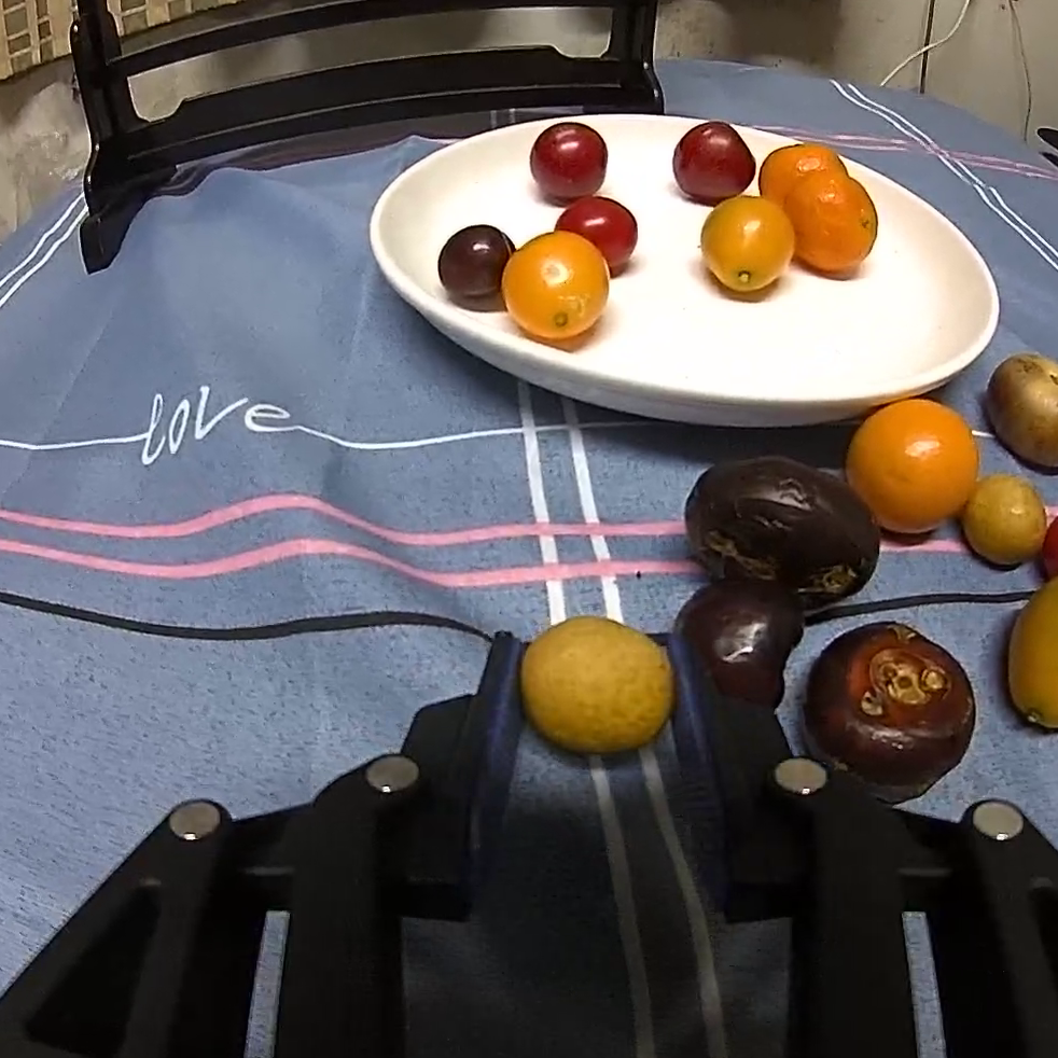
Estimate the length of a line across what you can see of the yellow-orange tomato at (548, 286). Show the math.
Actual size ≈ 3.5 cm
Edges: (501, 286), (609, 286)
Size in the image = 609 - 501 = 108 px
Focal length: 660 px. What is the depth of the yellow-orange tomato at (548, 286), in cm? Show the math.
Depth = focal length × actual size / size in the image = 660 × 3.5 / 108 = 21.4 cm
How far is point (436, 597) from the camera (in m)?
0.156
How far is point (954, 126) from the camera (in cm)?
45.7
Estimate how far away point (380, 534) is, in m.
0.169
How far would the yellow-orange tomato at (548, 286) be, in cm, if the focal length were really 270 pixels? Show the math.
Depth = focal length × actual size / size in the image = 270 × 3.5 / 108 = 8.8 cm
